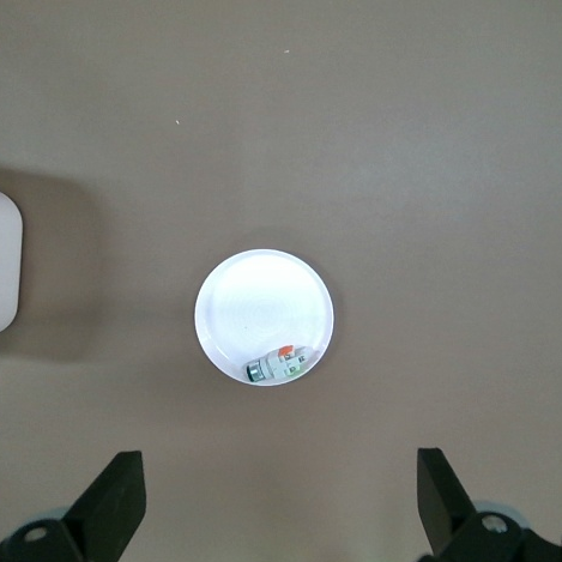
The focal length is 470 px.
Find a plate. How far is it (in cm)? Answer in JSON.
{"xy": [265, 302], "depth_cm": 62.4}
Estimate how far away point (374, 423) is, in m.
0.65
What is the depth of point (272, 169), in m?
0.61
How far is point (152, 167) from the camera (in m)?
0.61
